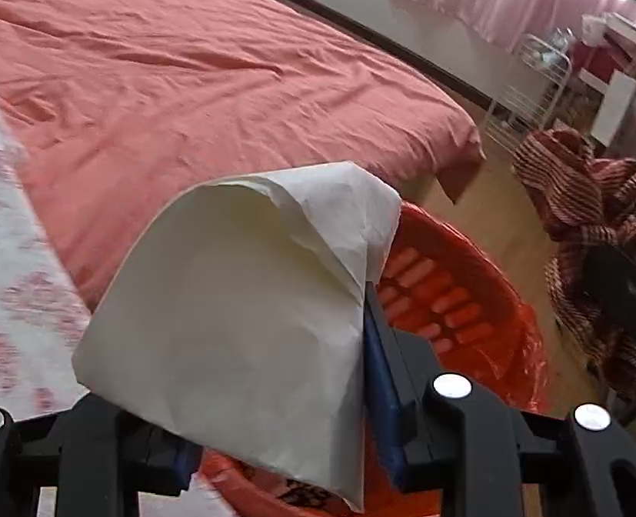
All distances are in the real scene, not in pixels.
[request] Judging from the image, how far is the spot at pixel (558, 455) from the spot at pixel (475, 363)?
[reply] 325mm
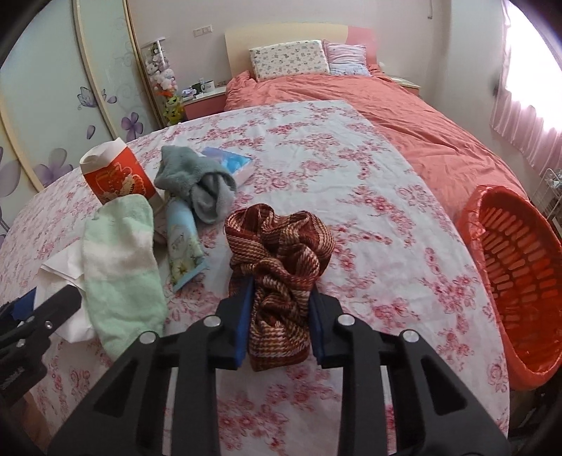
[request] Judging from the image, how far is the spot at pixel (431, 161) from the spot at pixel (314, 288)?
[reply] 789mm
